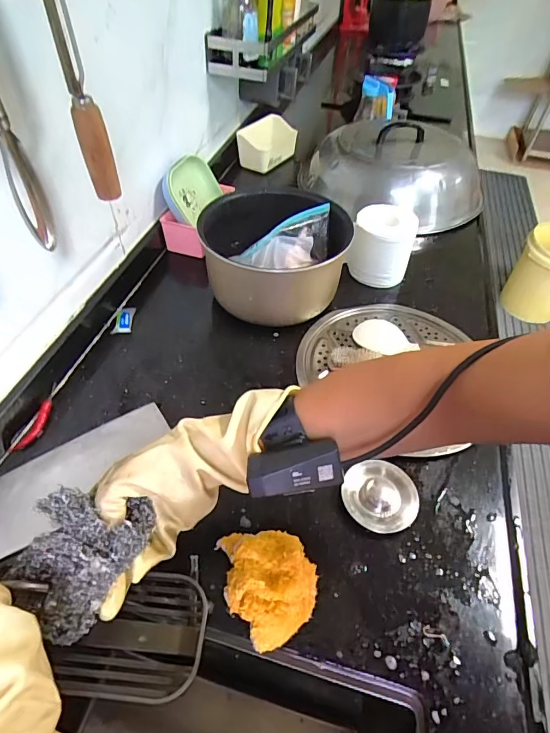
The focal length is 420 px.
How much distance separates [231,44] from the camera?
817 millimetres

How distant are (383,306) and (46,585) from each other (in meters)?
0.586

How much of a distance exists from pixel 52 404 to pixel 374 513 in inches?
16.85

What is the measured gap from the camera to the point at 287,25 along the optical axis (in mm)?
933

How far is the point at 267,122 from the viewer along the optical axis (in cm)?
108.8

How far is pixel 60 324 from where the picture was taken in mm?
579

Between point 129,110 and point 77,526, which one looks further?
point 129,110

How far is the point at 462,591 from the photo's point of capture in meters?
0.427

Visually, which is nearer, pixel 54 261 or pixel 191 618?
pixel 191 618

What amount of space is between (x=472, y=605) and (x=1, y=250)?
2.011 ft

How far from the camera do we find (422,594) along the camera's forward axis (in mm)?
425

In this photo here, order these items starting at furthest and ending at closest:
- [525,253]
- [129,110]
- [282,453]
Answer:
[525,253] → [129,110] → [282,453]

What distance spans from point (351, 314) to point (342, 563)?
0.385 meters

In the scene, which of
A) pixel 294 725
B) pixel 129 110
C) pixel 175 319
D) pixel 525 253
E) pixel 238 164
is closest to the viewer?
pixel 294 725

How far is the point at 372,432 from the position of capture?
32.4 centimetres

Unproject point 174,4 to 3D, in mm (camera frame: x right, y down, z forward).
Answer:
(-164, -593, 694)

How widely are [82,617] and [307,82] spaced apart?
1.403 metres

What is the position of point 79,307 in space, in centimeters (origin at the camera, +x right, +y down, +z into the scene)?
(-27.9, -8.4, 60.6)

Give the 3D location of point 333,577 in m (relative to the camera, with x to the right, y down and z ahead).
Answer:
(0.059, 0.214, 0.431)

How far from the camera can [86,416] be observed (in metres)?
0.552

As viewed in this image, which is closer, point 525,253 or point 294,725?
point 294,725

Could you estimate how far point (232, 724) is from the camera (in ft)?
1.673

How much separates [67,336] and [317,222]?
41.6cm
